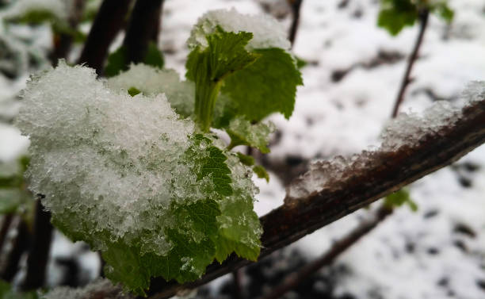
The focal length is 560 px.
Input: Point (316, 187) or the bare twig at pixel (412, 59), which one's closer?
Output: Point (316, 187).
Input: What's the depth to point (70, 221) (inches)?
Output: 4.0 inches.
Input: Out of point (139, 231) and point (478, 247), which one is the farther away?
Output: Point (478, 247).
